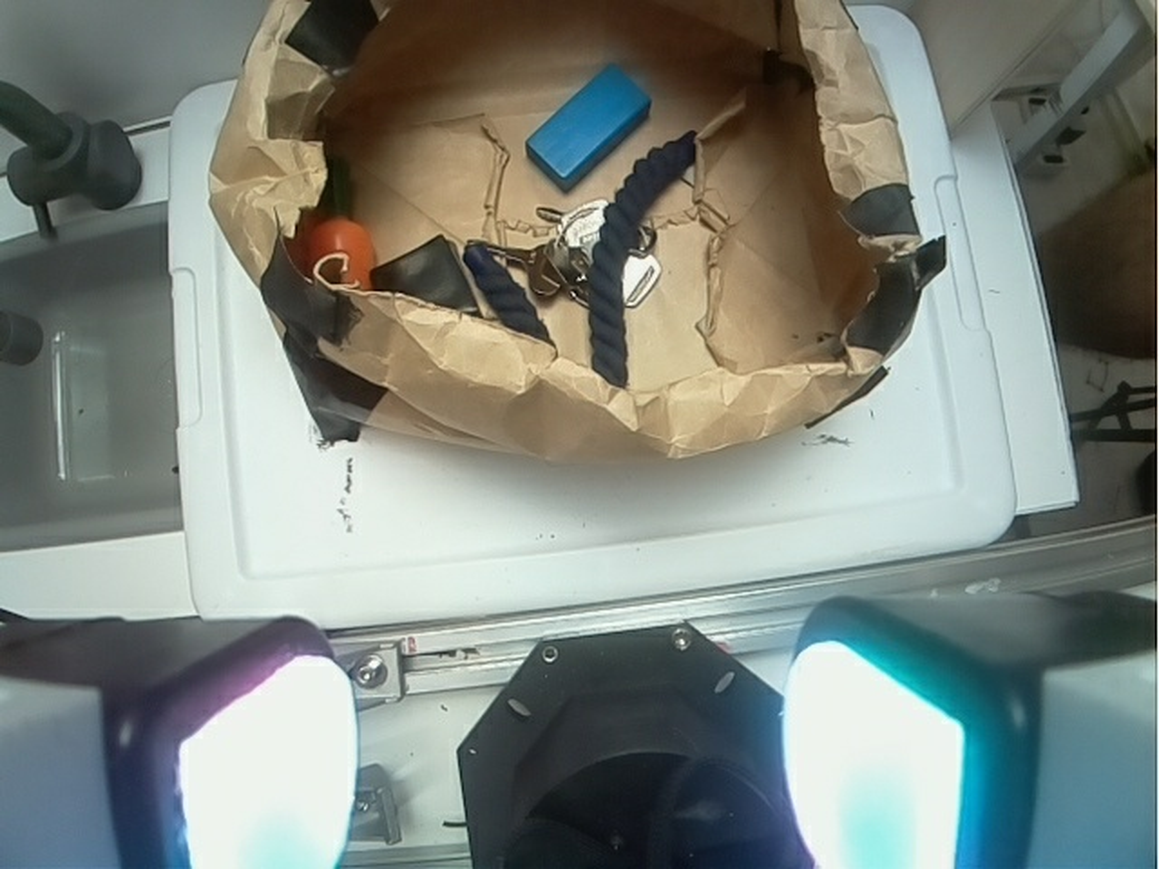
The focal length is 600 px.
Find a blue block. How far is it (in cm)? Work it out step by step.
Pixel: (587, 125)
Opposite edges: (541, 171), (636, 81)
Span in pixels = √((636 - 541)² + (171 - 81)²) = 131 px
Real span ≈ 6.7 cm
Depth = focal length × real span / span in pixels = 600 × 6.7 / 131 = 30.7 cm
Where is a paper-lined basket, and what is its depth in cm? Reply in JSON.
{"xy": [725, 408], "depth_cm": 19.6}
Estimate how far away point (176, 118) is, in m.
0.31
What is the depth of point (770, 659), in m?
0.28
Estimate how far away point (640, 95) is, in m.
0.29
